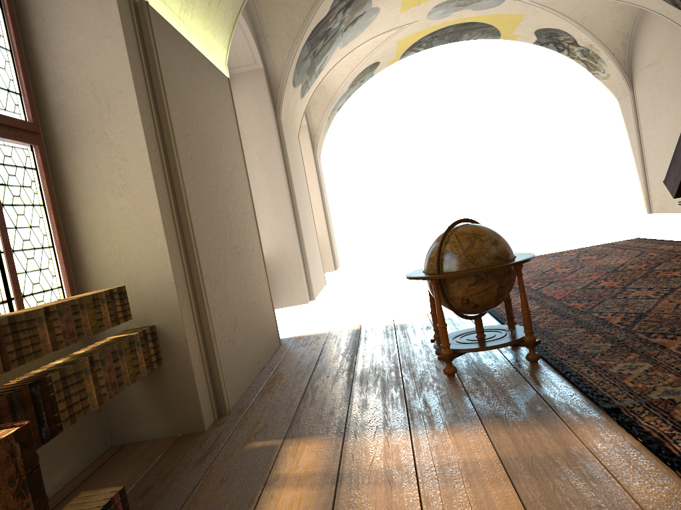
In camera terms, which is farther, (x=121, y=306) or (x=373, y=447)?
(x=121, y=306)

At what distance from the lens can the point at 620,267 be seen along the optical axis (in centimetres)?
1001

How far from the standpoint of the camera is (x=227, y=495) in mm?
3861

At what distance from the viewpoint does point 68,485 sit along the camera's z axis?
4.58m

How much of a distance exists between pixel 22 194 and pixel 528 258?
14.3 feet

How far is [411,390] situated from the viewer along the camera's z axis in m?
5.40

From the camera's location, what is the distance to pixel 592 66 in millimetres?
21213

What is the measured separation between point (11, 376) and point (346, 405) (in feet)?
8.77

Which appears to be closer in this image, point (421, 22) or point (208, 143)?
point (208, 143)

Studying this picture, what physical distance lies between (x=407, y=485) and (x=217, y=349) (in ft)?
9.11

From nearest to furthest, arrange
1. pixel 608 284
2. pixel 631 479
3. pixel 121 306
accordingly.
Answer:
pixel 631 479, pixel 121 306, pixel 608 284

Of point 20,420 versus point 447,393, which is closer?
point 20,420

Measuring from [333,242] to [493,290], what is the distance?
16.4 m

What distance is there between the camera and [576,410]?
165 inches

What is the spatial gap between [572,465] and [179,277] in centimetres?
357

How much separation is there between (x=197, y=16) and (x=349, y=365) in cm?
455

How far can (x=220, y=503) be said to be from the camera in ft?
12.3

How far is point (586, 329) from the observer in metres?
6.32

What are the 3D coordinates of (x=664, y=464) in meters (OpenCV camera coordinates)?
(1.77, 1.08, 3.21)

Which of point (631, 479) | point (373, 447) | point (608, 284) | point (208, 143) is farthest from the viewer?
point (608, 284)

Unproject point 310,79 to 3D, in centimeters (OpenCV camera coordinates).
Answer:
(-79, -489, 1538)

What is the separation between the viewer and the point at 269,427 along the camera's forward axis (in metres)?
5.06

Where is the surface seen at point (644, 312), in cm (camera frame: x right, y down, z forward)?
(339, 51, 659)
